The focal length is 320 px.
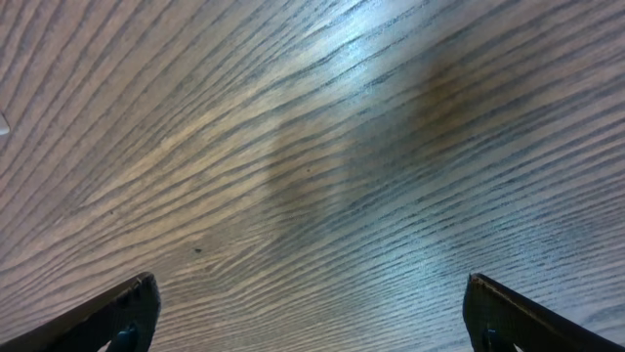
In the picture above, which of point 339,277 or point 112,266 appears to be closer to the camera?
point 339,277

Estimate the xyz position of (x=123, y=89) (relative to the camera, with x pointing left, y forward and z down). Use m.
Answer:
(0.095, 0.161, -0.043)

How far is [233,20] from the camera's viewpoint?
0.134 meters

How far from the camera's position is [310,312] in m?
0.181

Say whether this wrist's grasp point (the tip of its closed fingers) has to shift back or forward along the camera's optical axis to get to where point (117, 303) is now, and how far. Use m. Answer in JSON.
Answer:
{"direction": "back", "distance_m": 0.020}

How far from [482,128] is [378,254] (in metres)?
0.074

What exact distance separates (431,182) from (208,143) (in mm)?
107

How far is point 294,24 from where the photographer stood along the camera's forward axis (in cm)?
12.8

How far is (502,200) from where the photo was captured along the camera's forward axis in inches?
5.14

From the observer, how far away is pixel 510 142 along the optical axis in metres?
0.122

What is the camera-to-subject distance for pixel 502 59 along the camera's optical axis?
0.113 metres

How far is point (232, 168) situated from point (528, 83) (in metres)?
0.130

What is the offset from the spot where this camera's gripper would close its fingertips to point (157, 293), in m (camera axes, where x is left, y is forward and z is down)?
(0.047, 0.002, 0.002)

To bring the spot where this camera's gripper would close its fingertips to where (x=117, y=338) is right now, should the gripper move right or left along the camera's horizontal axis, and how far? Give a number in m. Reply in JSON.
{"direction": "left", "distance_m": 0.049}

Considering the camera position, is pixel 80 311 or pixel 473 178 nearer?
pixel 80 311

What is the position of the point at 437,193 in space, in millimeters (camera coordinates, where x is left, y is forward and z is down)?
(-55, 137, 8)

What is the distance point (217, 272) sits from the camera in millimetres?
189

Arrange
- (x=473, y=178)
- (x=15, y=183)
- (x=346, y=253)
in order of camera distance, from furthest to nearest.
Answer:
(x=15, y=183)
(x=346, y=253)
(x=473, y=178)

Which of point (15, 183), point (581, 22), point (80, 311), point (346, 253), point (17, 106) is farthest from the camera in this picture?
point (15, 183)

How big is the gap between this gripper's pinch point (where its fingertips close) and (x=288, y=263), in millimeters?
79

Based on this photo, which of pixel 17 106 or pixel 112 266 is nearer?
pixel 17 106

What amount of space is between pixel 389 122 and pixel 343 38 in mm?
38

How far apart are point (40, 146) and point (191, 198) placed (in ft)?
0.345

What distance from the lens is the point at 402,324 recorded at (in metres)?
0.166

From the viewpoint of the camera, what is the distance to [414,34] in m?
0.118

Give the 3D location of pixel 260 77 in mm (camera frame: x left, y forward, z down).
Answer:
(22, 140, -43)

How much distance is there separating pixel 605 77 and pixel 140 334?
16.7 cm
